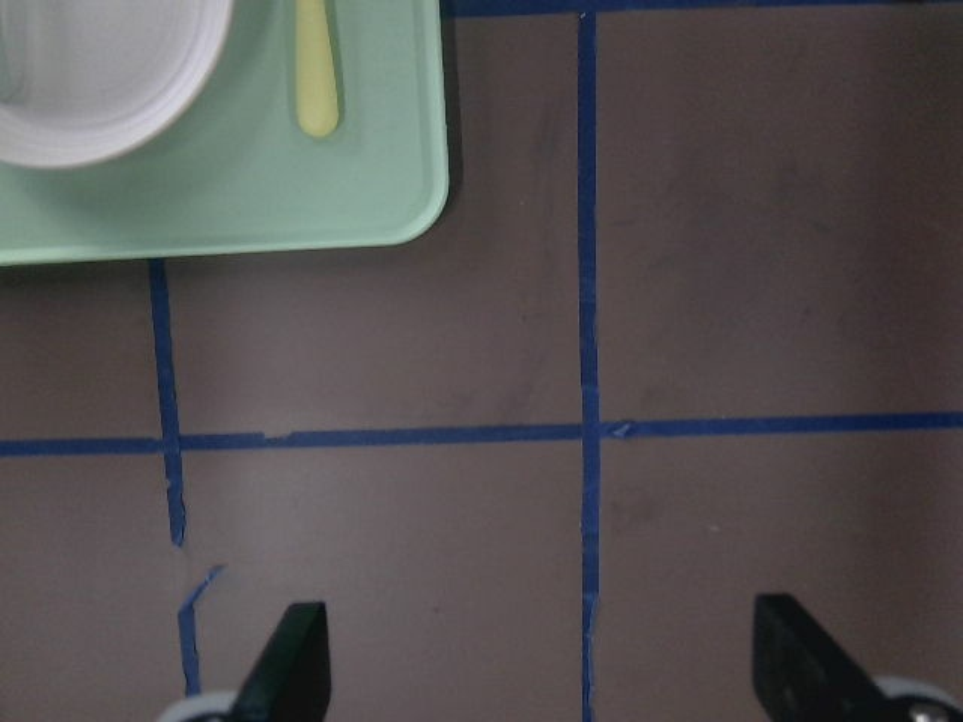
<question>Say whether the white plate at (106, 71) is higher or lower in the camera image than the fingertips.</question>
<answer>Higher</answer>
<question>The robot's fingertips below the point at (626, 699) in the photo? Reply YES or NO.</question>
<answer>NO</answer>
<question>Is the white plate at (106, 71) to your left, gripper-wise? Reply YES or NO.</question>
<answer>YES</answer>
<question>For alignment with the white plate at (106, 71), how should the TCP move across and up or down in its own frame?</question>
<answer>Left by 219 mm, then up by 192 mm</answer>
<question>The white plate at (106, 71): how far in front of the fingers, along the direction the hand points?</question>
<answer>Approx. 235 mm</answer>
